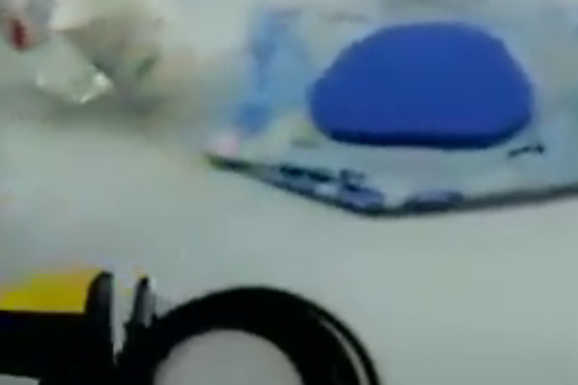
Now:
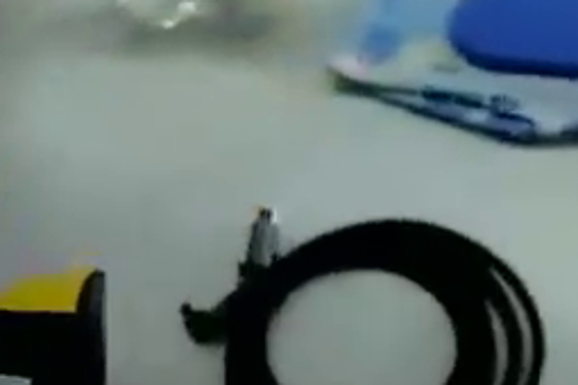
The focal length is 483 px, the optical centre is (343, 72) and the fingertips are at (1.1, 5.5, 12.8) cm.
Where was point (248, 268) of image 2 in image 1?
[132, 328]
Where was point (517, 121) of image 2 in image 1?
[366, 193]
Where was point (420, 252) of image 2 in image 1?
[273, 314]
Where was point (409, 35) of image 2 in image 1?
[278, 109]
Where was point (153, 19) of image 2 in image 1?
[69, 95]
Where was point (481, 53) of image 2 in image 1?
[338, 127]
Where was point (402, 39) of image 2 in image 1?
[272, 114]
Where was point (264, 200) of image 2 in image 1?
[144, 268]
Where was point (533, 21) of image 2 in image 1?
[389, 92]
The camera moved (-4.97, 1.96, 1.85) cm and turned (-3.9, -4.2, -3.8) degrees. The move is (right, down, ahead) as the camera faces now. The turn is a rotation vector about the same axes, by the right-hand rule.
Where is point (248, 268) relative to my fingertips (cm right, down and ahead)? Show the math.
In image 1: (132, 328)
Lens distortion: too large to triangulate
Estimated depth ≈ 17.0 cm
Right of the camera ≈ -3.6 cm
Down from the camera ≈ 7.5 cm
Offset = (right, down, depth) − fingertips = (-3.6, 7.5, 17.0) − (1.1, 5.5, 12.8) = (-4.7, 2.0, 4.2) cm
Between the fingers? no
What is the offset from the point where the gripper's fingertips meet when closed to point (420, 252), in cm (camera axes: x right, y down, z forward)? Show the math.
In image 1: (273, 314)
Lens distortion: too large to triangulate
Estimated depth ≈ 16.5 cm
Right of the camera ≈ 2.8 cm
Down from the camera ≈ 6.5 cm
Offset = (right, down, depth) − fingertips = (2.8, 6.5, 16.5) − (1.1, 5.5, 12.8) = (1.7, 1.0, 3.7) cm
Between the fingers? no
